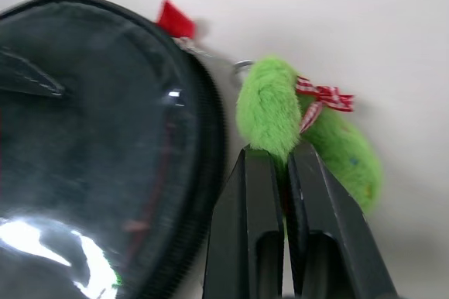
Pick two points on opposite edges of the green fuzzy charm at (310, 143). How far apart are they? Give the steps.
True span ≈ 6.1 cm
Edge pixels: (244, 81), (374, 204)
Span in the image = sqrt((374 - 244)^2 + (204 - 81)^2) = 179 px
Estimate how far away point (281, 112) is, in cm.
8.9
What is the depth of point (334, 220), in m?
0.063
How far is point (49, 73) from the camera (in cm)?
14.6
